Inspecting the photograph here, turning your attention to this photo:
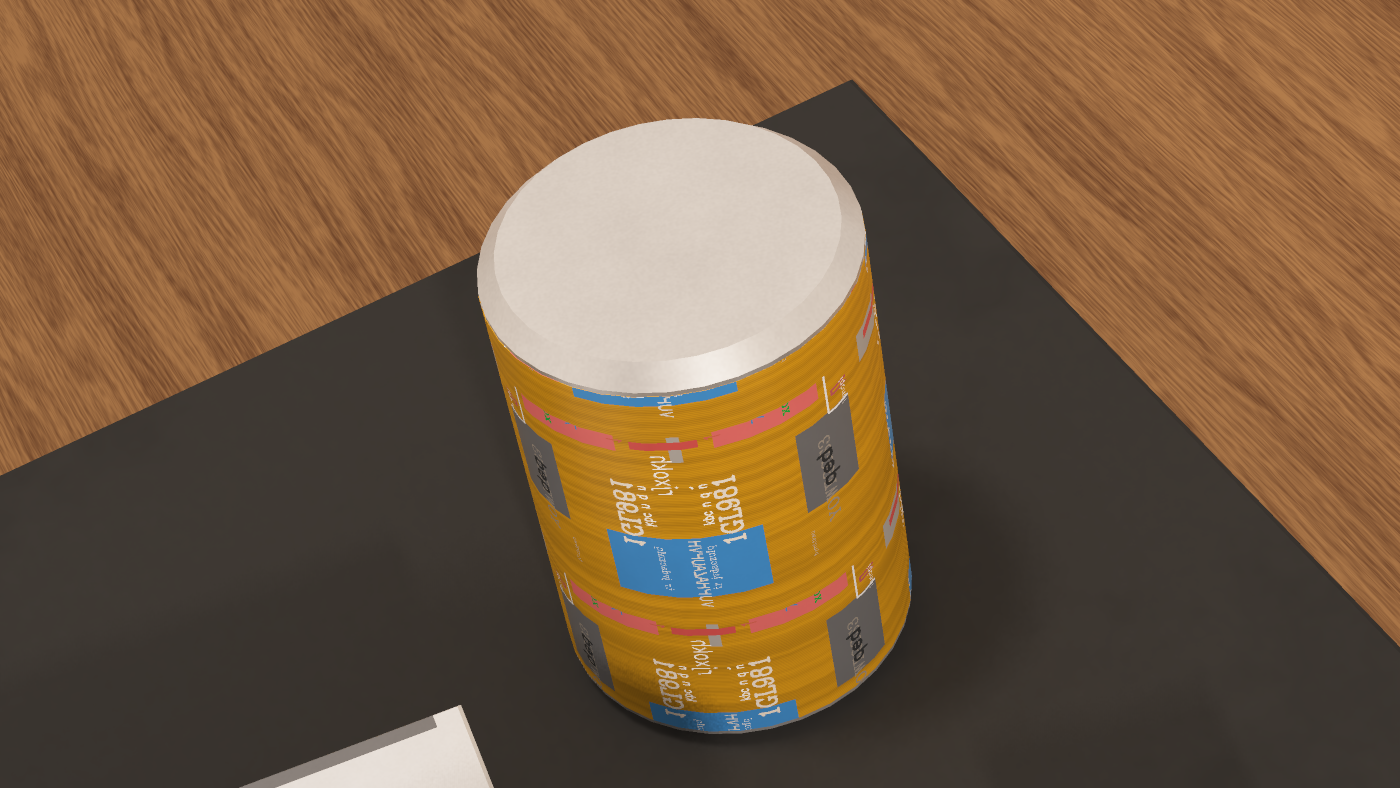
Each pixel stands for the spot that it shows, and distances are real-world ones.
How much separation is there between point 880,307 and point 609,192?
0.139 meters

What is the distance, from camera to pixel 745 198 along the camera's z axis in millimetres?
556

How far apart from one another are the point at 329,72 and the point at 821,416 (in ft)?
5.791

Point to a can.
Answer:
(703, 419)

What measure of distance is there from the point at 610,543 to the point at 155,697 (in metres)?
0.128

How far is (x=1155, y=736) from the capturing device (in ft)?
1.943

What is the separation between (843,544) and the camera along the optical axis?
576 millimetres

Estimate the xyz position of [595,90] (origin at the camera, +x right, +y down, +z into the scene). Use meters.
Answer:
(-0.079, -0.228, 2.210)

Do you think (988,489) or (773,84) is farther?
(773,84)

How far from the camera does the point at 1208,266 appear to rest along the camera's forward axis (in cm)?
199.3

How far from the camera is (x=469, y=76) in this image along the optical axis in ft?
7.355

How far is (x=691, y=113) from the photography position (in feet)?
7.140

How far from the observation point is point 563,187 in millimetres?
565

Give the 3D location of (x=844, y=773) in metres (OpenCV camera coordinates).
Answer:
(0.029, 0.077, 0.597)

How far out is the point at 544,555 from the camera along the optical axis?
648 mm

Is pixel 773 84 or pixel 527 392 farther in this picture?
pixel 773 84

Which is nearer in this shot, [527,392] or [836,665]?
[527,392]

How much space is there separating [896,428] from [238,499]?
0.496ft
